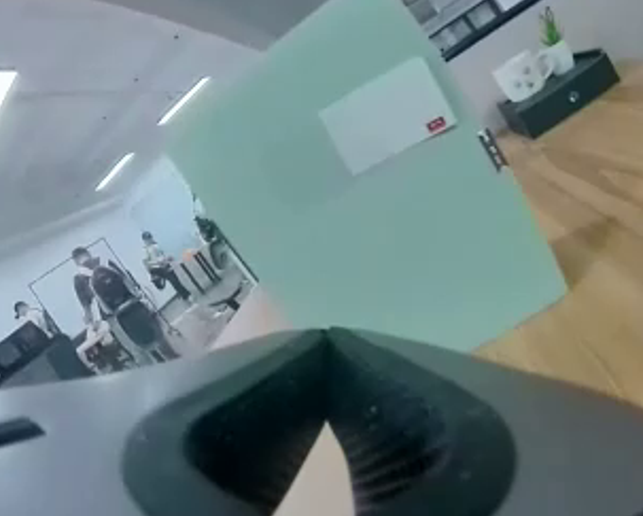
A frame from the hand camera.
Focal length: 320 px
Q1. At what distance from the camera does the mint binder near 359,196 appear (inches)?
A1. 9.6in

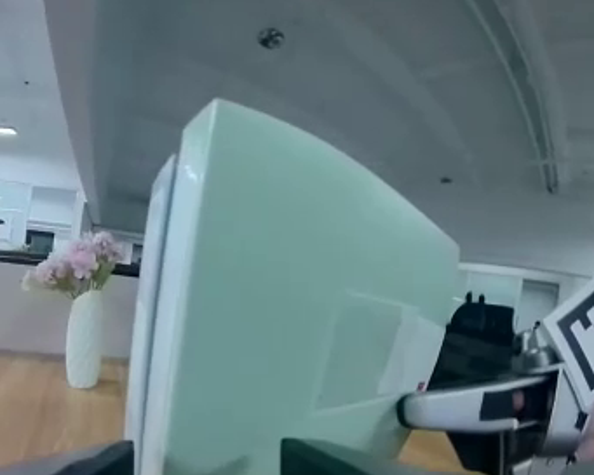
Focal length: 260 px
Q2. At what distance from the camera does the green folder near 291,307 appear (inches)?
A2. 3.5in

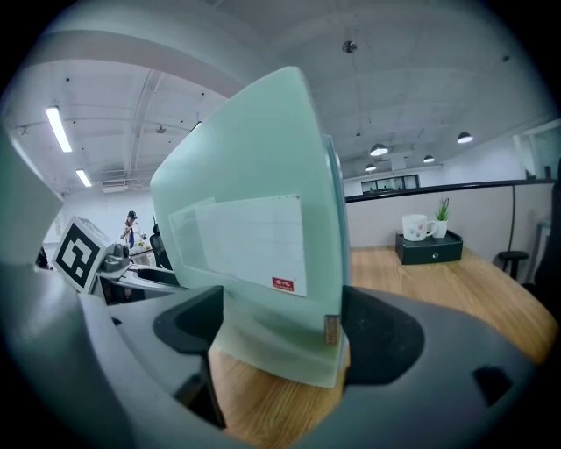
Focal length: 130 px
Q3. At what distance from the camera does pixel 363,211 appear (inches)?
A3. 22.7in

